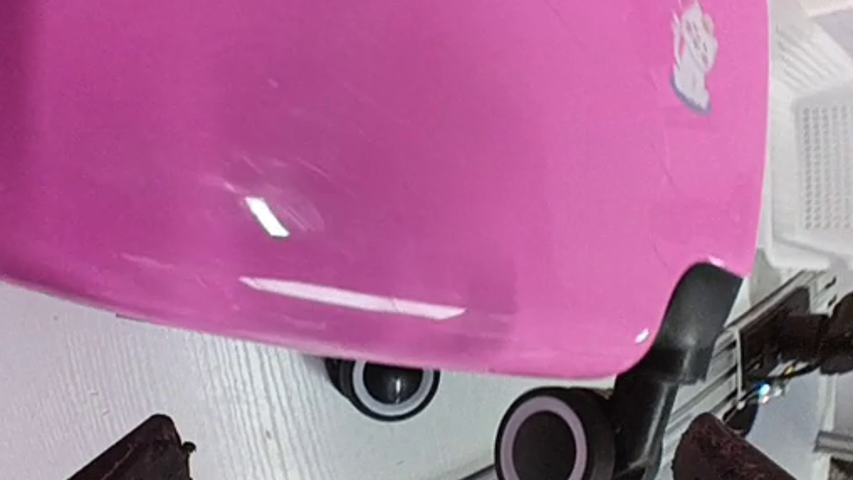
So is the wheel at pixel 561,453 left of the fingers, or right of them?
Right
What vertical jog, in the gripper's own frame, puts the fingertips in line with the wheel at pixel 561,453?
Down: 94 mm
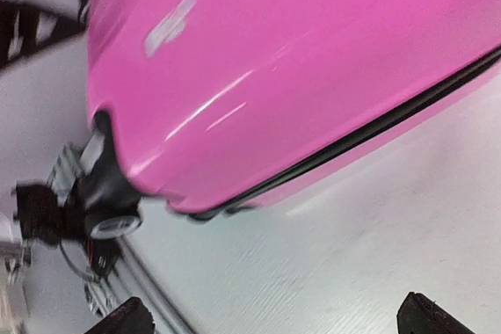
So is the case at pixel 308,41 left of the fingers, or right of them?
Right
What vertical jog, in the gripper's own frame, puts the fingertips in line with the case at pixel 308,41?
Up: 81 mm
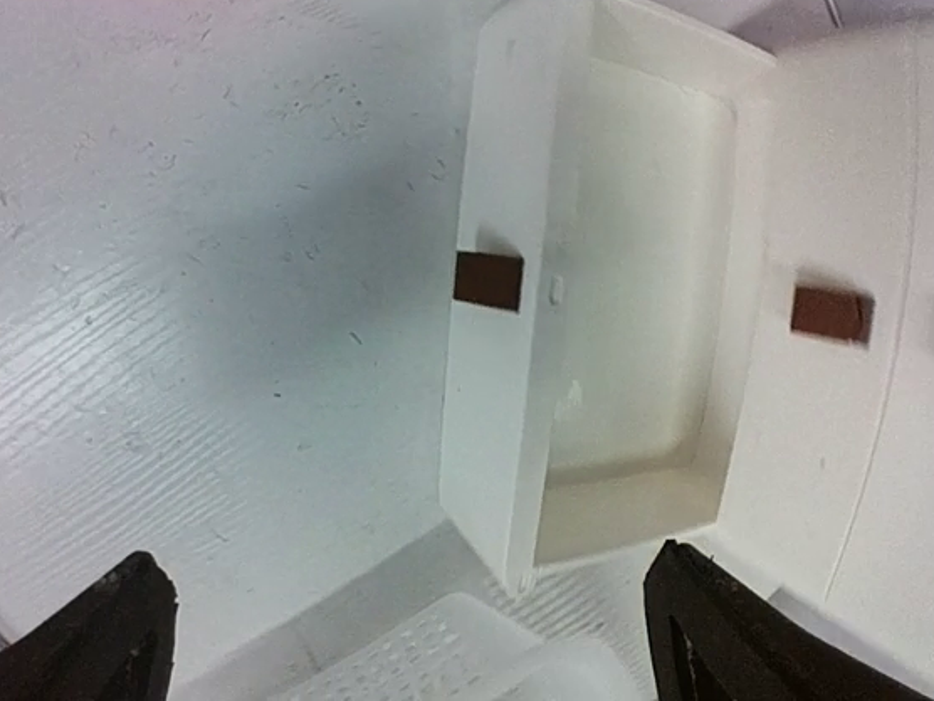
So is the pulled-out bottom drawer at pixel 624,263 left of the fingers, or right of them?
Right
